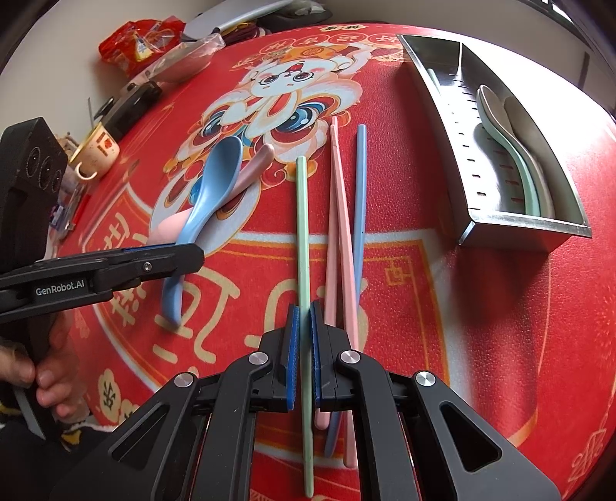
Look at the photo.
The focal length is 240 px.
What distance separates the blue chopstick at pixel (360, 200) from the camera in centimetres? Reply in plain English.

Maybe 13.8 cm.

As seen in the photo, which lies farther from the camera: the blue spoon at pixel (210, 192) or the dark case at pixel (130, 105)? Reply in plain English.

The dark case sits farther back.

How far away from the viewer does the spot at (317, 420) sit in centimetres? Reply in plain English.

9.8 cm or so.

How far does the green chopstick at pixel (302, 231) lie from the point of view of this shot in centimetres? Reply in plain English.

Around 14.3 cm.

